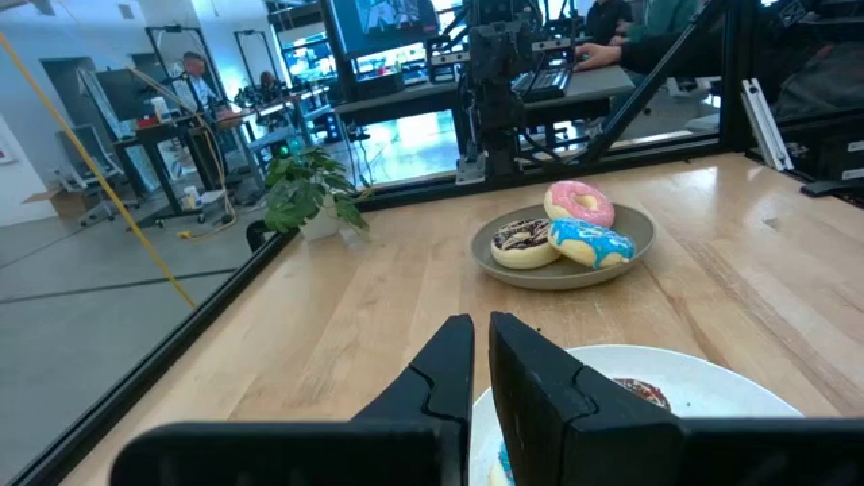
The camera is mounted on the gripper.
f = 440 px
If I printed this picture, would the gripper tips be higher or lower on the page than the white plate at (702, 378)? Higher
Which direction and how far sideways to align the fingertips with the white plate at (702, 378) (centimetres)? Right: 16.2 centimetres
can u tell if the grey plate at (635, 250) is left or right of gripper Right
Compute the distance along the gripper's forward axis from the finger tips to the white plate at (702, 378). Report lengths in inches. 5.5 inches
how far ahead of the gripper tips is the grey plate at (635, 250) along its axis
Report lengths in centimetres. 32.3 centimetres
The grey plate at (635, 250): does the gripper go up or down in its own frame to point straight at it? Down
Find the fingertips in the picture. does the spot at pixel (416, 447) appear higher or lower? Lower
